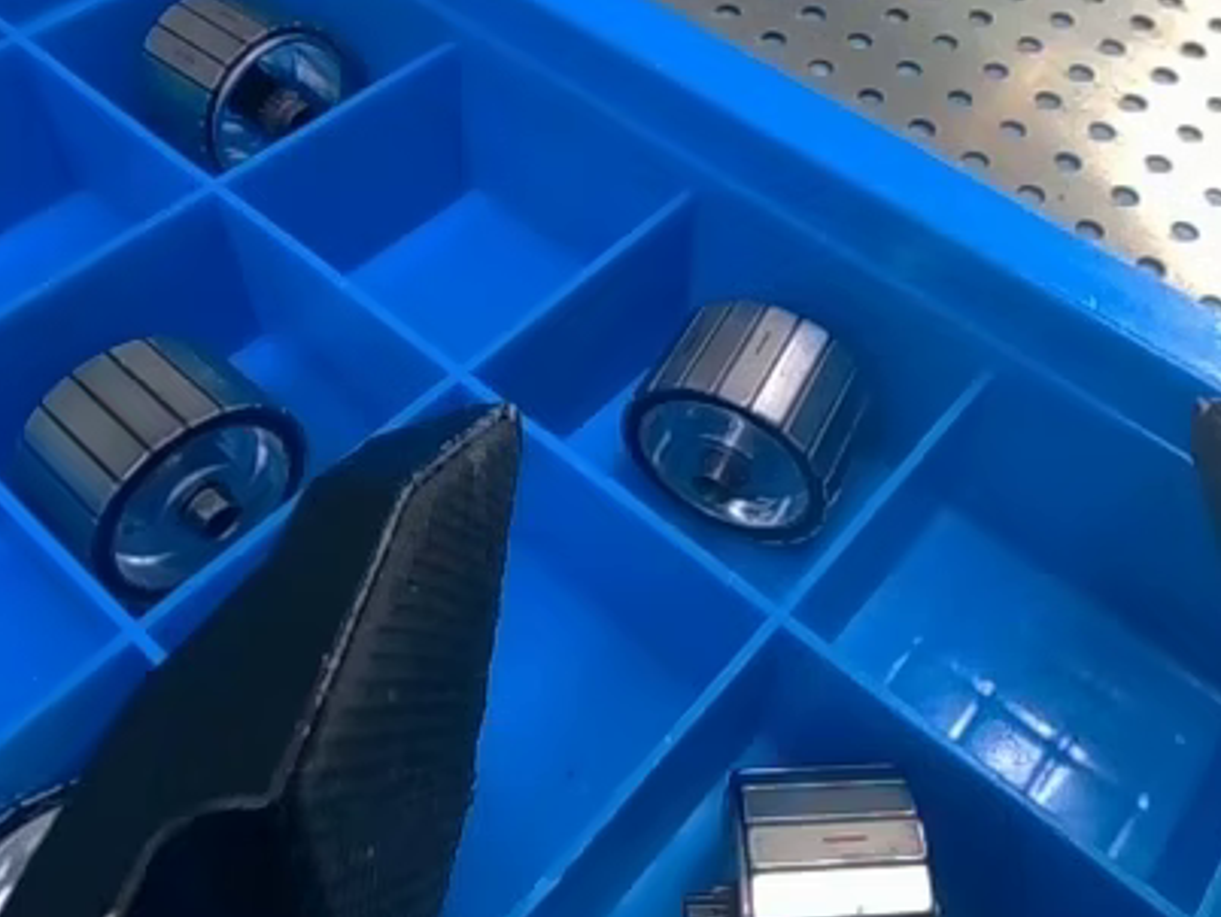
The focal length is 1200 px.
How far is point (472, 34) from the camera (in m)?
0.208
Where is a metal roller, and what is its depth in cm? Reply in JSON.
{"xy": [238, 74], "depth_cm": 21.3}
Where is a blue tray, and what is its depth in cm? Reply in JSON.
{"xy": [557, 171], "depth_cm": 21.4}
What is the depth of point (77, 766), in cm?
14.1
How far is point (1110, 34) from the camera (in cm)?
30.3
